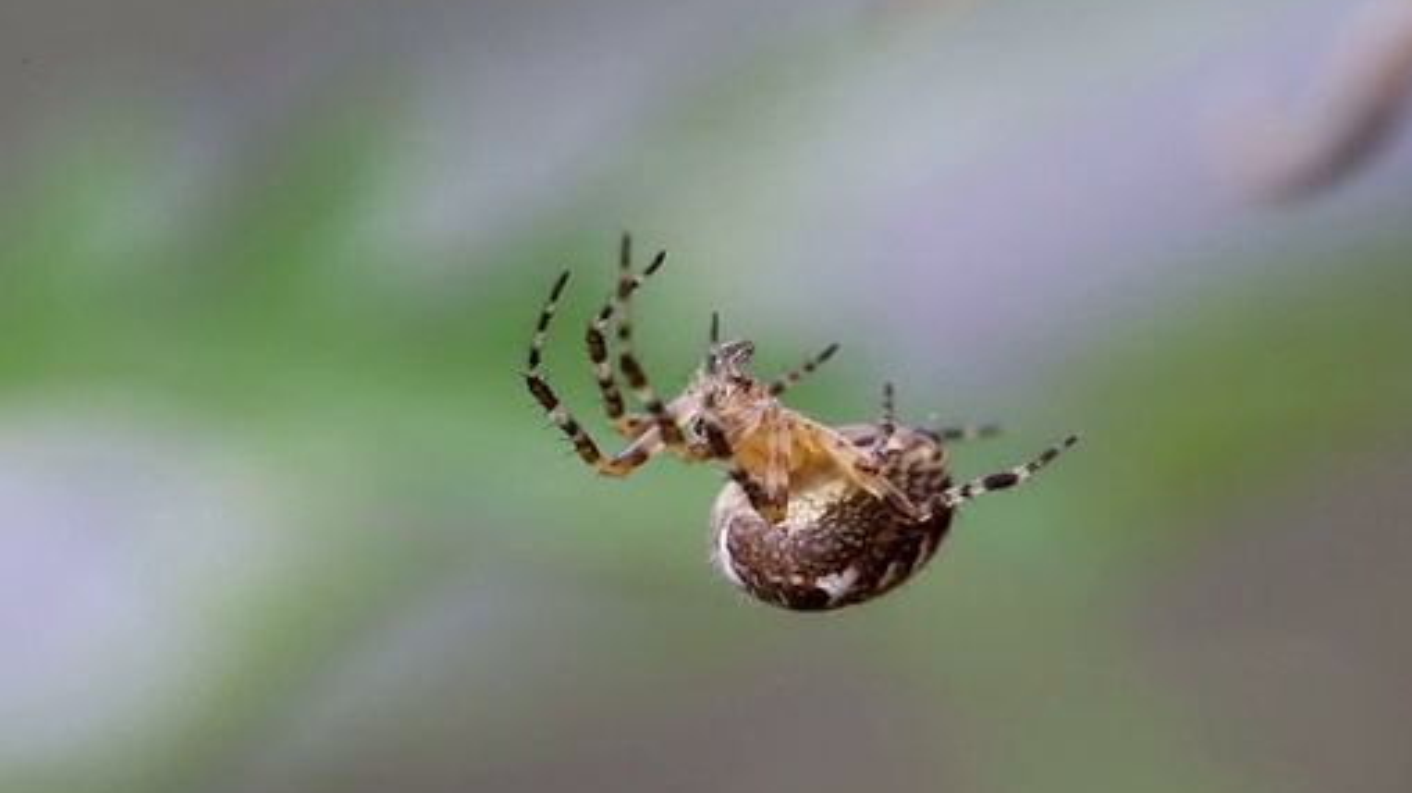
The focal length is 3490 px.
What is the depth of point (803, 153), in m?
0.174
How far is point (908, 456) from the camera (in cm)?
14.6
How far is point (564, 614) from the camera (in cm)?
16.9
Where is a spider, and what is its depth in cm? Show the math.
Location: (775, 461)
Endpoints: (531, 339), (936, 544)
Size in the image = √((936 - 531)² + (544 - 339)²) = 454 px
Real size ≈ 1.9 cm
Depth = focal length · real size / size in the image = 3490 · 1.9 / 454 = 14.6 cm
